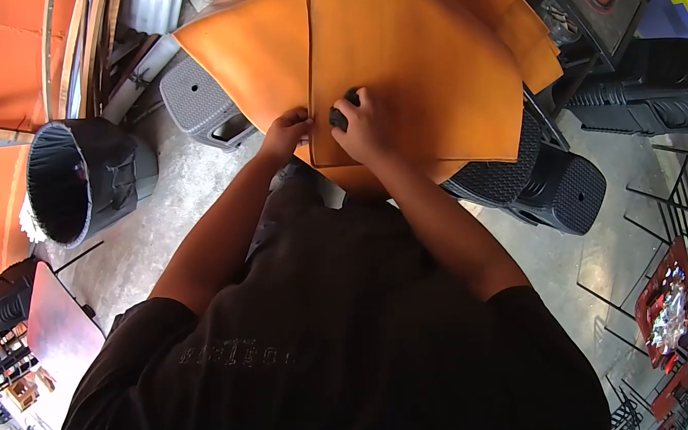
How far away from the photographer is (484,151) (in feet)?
2.223

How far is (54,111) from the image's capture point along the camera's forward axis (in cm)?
110.0

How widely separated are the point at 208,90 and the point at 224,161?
1.944 ft

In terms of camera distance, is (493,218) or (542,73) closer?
(542,73)

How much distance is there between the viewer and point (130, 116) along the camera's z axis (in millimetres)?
1401

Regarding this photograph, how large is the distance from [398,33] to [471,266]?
18.45 inches

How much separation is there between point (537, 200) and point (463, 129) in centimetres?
63.9

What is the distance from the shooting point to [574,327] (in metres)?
1.706

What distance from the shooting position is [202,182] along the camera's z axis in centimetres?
154.5

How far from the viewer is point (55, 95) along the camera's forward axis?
3.460 feet

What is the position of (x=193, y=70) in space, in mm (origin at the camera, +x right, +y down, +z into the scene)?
(-527, -503, 930)

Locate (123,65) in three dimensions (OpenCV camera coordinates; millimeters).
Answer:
(-1212, -814, 1270)

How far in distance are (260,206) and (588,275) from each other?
2148 mm

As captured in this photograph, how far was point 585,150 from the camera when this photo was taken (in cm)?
141.1

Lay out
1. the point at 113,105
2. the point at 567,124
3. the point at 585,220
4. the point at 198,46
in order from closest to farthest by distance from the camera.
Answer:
the point at 198,46 < the point at 585,220 < the point at 113,105 < the point at 567,124

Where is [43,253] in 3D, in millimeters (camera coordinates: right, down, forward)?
(-2563, 371, 1749)

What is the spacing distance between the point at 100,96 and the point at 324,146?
1.491 metres

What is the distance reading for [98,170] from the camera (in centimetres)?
95.2

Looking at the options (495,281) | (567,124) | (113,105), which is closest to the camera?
(495,281)

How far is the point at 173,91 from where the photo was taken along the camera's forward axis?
0.944m

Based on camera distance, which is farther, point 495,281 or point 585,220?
point 585,220

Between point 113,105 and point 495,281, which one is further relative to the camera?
point 113,105

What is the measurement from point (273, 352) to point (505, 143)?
2.277 ft
